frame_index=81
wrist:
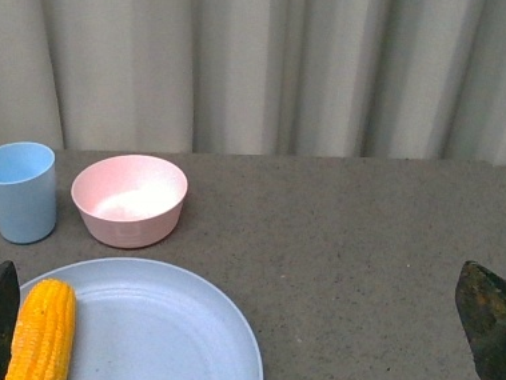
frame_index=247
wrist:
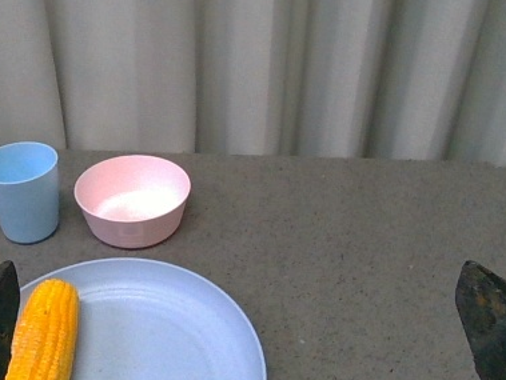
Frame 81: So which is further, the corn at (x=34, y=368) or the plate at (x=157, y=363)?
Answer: Looks like the plate.
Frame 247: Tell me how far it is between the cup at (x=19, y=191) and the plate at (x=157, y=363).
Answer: About 20.3 cm.
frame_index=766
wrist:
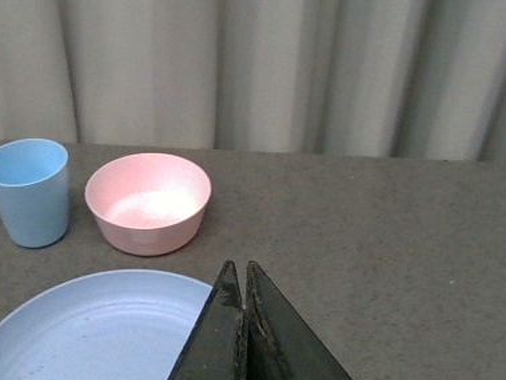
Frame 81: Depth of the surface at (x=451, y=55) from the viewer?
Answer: Looks like 64.6 cm.
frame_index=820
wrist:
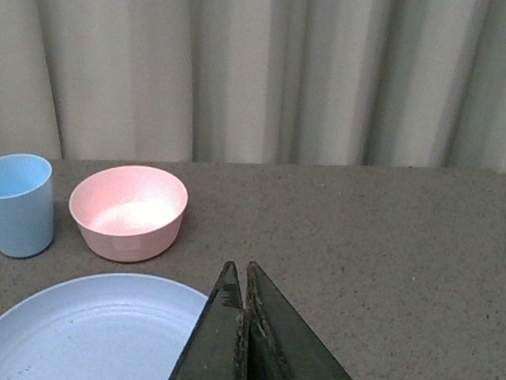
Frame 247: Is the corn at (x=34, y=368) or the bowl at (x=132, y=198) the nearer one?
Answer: the corn
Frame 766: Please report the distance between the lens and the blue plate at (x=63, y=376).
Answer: Looks like 37.1 cm.
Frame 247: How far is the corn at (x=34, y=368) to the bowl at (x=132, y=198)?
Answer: The distance is about 26.4 cm.
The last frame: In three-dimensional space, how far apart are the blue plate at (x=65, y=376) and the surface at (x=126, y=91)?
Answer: I get 34.2 cm.
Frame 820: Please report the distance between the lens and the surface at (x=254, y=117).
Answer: 66.0 cm or so.
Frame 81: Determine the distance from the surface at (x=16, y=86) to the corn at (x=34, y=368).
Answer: roughly 39.2 cm
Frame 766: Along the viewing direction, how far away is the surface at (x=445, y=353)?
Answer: Looks like 43.2 cm.
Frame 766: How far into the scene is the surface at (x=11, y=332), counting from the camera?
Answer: The camera is 37.6 cm from the surface at (x=11, y=332).
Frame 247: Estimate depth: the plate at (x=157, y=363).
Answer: About 41.1 cm from the camera.
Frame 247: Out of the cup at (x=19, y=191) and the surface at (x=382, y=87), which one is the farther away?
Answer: The surface at (x=382, y=87) is more distant.
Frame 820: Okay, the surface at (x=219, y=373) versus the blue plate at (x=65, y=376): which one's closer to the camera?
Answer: The surface at (x=219, y=373), it seems.
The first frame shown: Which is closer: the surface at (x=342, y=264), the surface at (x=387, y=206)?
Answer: The surface at (x=342, y=264) is the nearer one.
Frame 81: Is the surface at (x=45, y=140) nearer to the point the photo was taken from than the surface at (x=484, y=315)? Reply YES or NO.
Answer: NO
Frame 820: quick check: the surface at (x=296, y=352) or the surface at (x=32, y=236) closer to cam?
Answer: The surface at (x=296, y=352) is in front.
